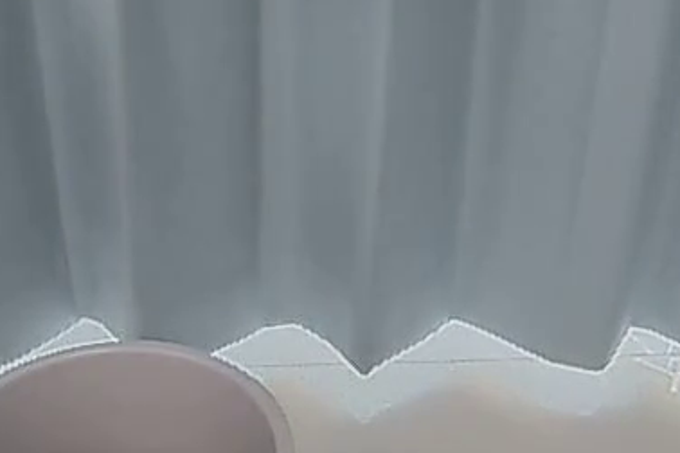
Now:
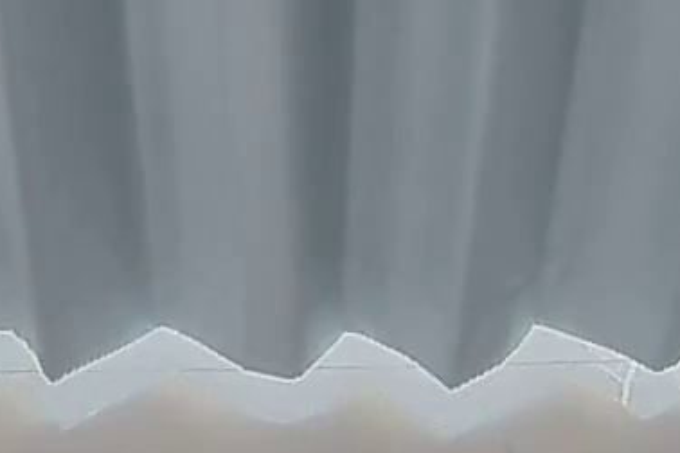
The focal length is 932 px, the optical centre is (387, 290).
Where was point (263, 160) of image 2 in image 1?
[610, 161]
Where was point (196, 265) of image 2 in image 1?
[511, 260]
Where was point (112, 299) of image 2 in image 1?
[420, 293]
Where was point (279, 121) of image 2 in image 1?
[634, 124]
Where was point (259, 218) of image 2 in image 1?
[595, 215]
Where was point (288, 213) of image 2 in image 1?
[625, 210]
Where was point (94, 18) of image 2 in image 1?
[451, 17]
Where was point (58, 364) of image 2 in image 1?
[369, 358]
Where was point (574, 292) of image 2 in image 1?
out of view
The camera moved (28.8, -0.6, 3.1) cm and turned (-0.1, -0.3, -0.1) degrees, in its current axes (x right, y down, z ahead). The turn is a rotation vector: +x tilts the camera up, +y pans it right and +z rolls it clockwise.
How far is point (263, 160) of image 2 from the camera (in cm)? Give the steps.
Same point in image 1: (610, 161)
Lens distortion: small
With the camera's turn undone = (610, 161) rotated by (0.1, 0.3, 0.1) degrees = (615, 160)
Disparity in x = 615 - 263 = 352 px
Pixels from centre = 615 - 387 = 228 px
Depth = (focal length * move right - pixels from centre * move ahead) / disparity = (932 * 28.8 - 228 * 3.1) / 352 = (26841.6 - 706.8) / 352 = 26134.8 / 352 = 74.2 cm
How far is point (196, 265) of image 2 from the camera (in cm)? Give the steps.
Same point in image 1: (511, 260)
Lens distortion: small
With the camera's turn undone = (511, 260) rotated by (0.1, 0.3, 0.1) degrees = (516, 259)
Disparity in x = 516 - 196 = 320 px
Pixels from centre = 516 - 387 = 129 px
Depth = (focal length * move right - pixels from centre * move ahead) / disparity = (932 * 28.8 - 129 * 3.1) / 320 = (26841.6 - 399.9) / 320 = 26441.7 / 320 = 82.6 cm
